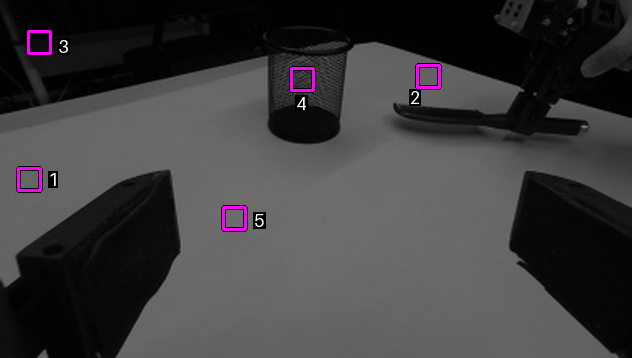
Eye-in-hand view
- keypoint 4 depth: 33.4 cm.
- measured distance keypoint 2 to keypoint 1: 53.3 cm.
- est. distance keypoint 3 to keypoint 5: 156.3 cm.
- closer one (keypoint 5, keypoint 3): Keypoint 5.
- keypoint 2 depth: 57.1 cm.
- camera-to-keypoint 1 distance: 30.0 cm.
